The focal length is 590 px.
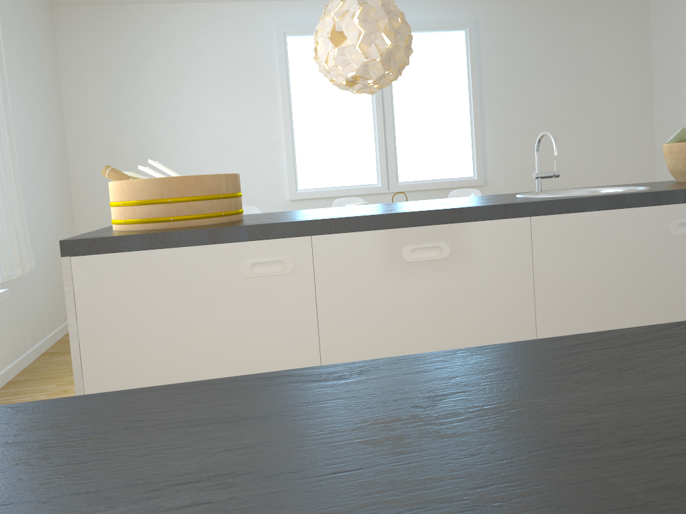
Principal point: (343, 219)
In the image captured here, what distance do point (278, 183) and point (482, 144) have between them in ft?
6.61

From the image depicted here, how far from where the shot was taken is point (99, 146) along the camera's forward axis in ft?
17.0

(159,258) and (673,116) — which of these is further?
(673,116)

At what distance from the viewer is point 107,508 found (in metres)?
0.18

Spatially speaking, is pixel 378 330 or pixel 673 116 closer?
pixel 378 330

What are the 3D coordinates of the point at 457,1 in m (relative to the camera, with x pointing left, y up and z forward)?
(-1.09, 2.08, 5.64)

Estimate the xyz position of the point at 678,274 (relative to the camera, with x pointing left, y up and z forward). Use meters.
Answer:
(-0.96, -0.16, 1.69)

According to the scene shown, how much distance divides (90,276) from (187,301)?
9.3 inches

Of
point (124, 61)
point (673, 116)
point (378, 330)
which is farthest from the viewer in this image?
point (673, 116)

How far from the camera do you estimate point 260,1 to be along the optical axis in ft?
17.5

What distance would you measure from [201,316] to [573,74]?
5.40 m

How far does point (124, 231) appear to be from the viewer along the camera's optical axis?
1566 millimetres

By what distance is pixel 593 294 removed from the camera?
1.65 m

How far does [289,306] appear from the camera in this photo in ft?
4.95

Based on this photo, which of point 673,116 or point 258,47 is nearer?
point 258,47

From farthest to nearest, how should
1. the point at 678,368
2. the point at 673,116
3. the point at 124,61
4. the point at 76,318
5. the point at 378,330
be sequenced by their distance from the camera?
the point at 673,116
the point at 124,61
the point at 378,330
the point at 76,318
the point at 678,368

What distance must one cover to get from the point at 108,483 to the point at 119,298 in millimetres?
1332

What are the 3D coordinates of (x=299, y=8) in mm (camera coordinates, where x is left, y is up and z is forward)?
(400, 1926, 5399)

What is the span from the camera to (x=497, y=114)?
5771mm

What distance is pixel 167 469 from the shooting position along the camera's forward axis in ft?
0.67

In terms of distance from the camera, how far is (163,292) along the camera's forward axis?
146cm

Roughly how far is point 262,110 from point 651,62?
396 cm

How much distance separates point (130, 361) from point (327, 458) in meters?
1.38
